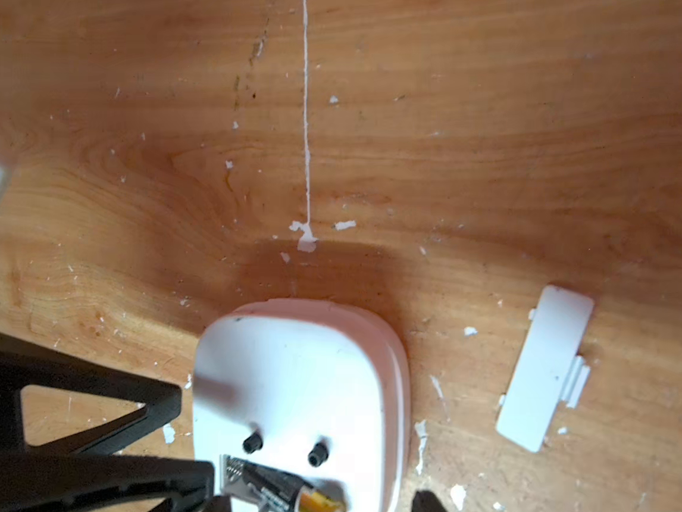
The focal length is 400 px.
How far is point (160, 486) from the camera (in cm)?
13.3
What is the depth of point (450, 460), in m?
0.173
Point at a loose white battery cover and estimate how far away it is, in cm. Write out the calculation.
Pixel: (544, 368)
Edges: (525, 448), (577, 293)
Size in pixels = sqrt((577 - 525)^2 + (448 - 293)^2) = 163 px
True size: about 5.9 cm
Depth = focal length * true size / size in pixels = 400 * 5.9 / 163 = 14.5 cm
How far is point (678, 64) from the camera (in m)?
0.131
